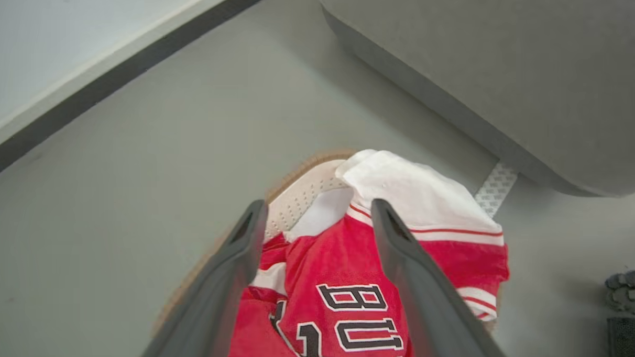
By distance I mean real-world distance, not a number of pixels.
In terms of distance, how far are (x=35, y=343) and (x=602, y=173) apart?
2.571 ft

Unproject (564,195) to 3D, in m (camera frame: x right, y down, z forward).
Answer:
(0.439, 0.030, 0.440)

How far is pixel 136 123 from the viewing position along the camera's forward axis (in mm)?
462

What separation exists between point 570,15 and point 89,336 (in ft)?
2.204

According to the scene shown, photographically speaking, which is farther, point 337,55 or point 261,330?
point 337,55

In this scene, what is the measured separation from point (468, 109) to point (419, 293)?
0.385m

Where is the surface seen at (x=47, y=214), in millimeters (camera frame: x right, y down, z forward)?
(-442, 58, 393)

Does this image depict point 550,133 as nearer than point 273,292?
No

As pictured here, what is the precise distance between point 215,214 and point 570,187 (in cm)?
52.5

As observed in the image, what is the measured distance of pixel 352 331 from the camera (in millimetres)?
233

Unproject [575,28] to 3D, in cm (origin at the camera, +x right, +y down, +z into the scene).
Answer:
(24.0, -14.0, 22.8)

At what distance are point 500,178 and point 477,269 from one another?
0.290 meters

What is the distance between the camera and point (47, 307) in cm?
34.0

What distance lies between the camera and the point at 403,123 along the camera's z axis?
480mm

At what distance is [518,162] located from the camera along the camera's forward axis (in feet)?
1.283

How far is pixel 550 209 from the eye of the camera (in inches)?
16.98

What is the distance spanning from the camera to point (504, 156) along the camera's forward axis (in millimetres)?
407

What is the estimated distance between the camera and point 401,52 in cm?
38.3

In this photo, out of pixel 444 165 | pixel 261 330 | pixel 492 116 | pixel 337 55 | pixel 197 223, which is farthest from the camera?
pixel 337 55

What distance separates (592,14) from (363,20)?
0.264m

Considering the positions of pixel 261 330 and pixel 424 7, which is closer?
pixel 261 330

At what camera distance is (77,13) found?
0.372 meters

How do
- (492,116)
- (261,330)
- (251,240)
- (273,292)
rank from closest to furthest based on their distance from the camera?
(251,240) → (261,330) → (273,292) → (492,116)
